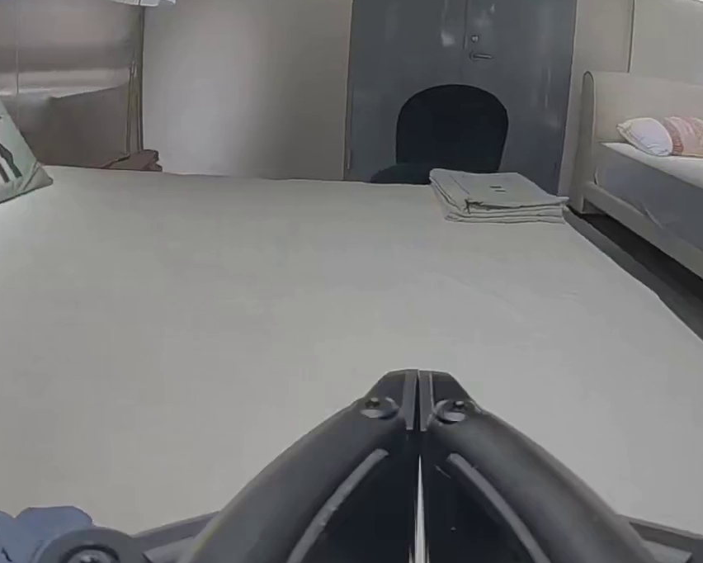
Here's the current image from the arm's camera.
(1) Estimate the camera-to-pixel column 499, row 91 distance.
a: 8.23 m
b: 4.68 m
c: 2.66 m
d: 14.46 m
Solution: c: 2.66 m
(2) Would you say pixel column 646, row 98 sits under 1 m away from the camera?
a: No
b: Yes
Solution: a: No
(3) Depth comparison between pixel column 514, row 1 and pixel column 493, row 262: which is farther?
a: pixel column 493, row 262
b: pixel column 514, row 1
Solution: b: pixel column 514, row 1
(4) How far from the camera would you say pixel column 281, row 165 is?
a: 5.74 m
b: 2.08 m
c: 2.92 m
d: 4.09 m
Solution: c: 2.92 m
